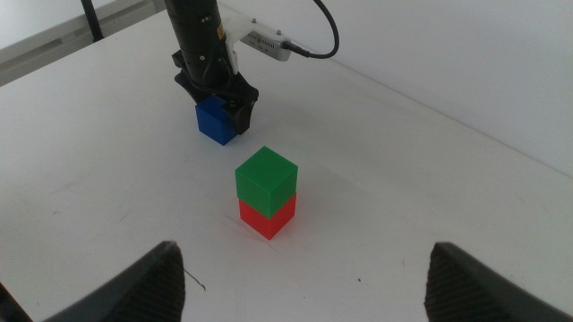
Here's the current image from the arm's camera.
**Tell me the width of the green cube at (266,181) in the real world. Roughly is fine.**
The green cube at (266,181) has a width of 0.07 m.

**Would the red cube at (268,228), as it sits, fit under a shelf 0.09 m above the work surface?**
Yes

